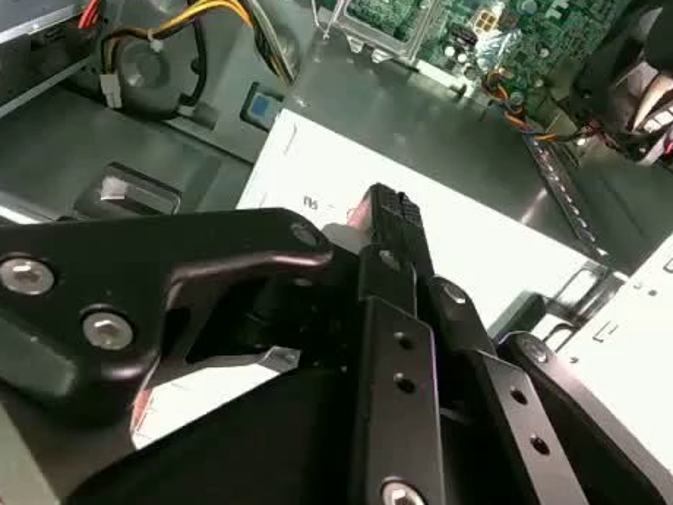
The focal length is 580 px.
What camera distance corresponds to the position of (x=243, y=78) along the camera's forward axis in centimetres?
34.4

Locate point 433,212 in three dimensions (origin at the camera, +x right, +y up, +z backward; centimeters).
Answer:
(3.6, 1.5, -21.5)

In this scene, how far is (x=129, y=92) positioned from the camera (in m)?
0.347

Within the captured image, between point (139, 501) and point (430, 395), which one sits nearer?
point (139, 501)

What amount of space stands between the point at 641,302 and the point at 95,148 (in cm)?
27.2

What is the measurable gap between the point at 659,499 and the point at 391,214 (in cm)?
8.8

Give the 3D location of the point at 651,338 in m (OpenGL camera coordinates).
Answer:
(0.244, -0.067, -0.440)

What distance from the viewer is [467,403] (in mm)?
96

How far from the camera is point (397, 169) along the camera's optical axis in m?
0.206

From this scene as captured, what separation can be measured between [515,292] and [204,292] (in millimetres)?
166

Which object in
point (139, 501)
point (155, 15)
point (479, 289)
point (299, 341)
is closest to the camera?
point (139, 501)

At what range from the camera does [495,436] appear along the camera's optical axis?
8.5 cm

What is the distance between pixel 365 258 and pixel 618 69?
19.6cm

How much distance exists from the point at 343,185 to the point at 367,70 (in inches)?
3.86

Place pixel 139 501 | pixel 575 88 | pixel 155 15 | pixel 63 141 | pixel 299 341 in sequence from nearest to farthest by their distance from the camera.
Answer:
pixel 139 501, pixel 299 341, pixel 575 88, pixel 63 141, pixel 155 15

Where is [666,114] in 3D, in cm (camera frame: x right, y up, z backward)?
(12.9, 5.4, -22.2)

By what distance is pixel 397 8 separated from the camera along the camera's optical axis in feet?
1.008

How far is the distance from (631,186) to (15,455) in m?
0.261

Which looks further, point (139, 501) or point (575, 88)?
point (575, 88)

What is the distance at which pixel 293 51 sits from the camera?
334 millimetres

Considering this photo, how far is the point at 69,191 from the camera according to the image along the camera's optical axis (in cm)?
27.4

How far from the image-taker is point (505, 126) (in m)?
0.323

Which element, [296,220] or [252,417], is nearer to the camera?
[252,417]
